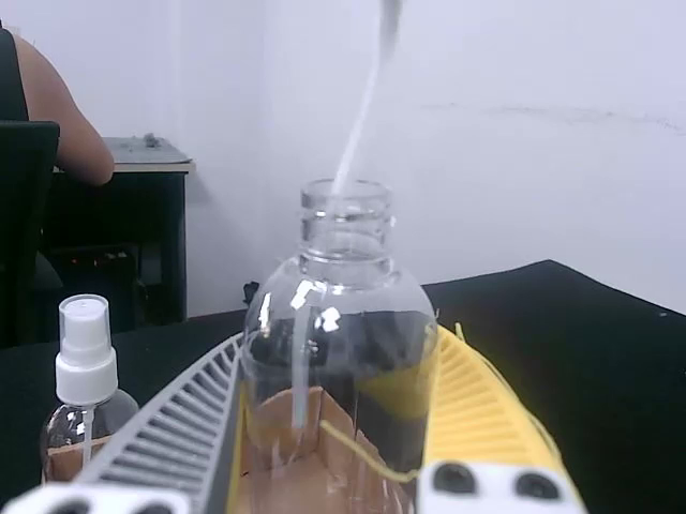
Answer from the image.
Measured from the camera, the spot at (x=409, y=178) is 1.028 meters away.
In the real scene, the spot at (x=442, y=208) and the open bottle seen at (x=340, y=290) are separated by 0.889 meters, point to point.
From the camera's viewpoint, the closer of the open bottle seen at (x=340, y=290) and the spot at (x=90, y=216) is the open bottle seen at (x=340, y=290).
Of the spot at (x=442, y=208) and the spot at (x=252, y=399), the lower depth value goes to the spot at (x=252, y=399).
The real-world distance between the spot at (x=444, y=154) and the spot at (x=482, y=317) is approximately 0.494 meters.
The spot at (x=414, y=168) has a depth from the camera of 1.016 meters.
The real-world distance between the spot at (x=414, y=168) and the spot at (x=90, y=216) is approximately 0.985 meters.
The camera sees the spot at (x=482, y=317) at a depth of 0.521 meters.
